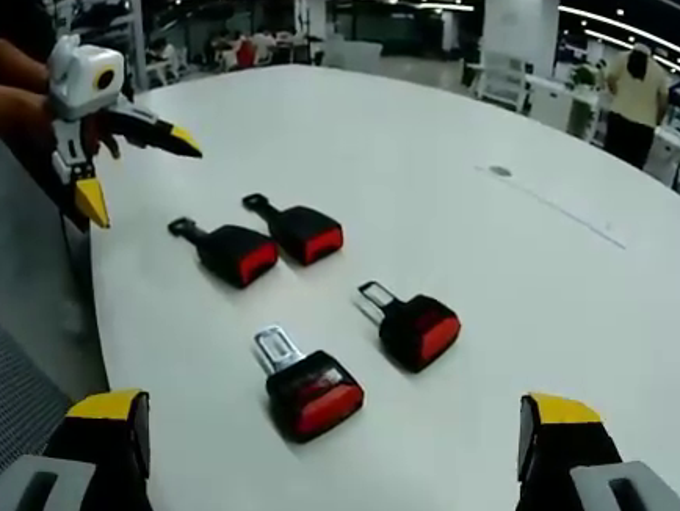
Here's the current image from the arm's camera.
What is the Euclidean distance between the surface at (107,337) and the surface at (400,213)? Tell me briefly.
Around 34.6 cm, point to point.
The surface at (224,18) or the surface at (384,419): which one is nearer the camera? Answer in a sentence.
The surface at (384,419) is closer.
If you stretched a string from the surface at (224,18) straight to the surface at (555,13), how long would it be? Tell me briefly.
~616.7 cm
Are the camera and the surface at (107,337) less than 50 cm apart?
Yes
